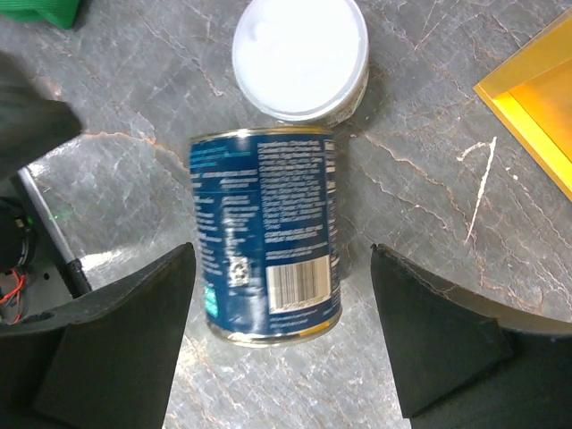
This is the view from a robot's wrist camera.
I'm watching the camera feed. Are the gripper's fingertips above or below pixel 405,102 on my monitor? The gripper's fingertips appear below pixel 405,102 in the frame.
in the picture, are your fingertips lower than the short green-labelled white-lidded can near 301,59 Yes.
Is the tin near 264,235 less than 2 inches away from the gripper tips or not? yes
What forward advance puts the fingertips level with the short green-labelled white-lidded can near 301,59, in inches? Around 3.3 inches forward.
